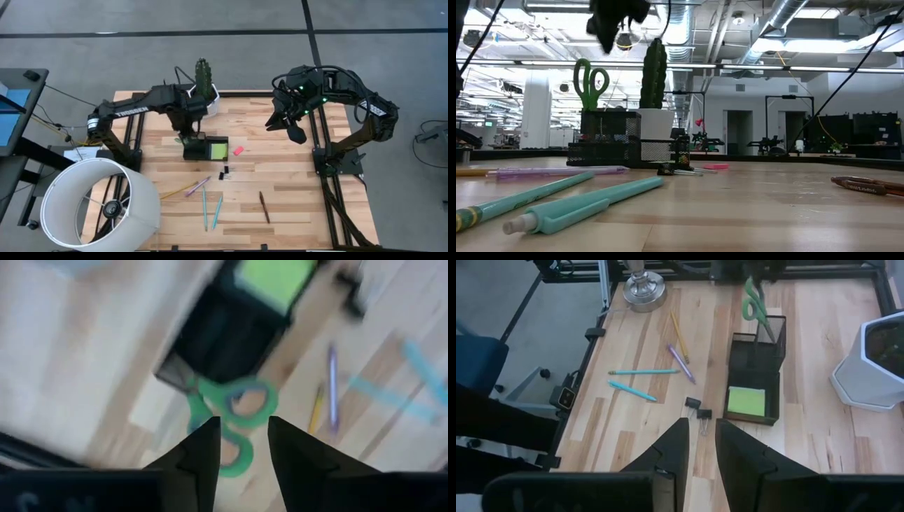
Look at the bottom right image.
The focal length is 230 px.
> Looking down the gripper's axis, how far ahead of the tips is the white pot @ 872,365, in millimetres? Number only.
248
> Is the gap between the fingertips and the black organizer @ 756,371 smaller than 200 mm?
no
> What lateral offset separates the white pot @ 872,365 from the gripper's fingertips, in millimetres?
right by 293
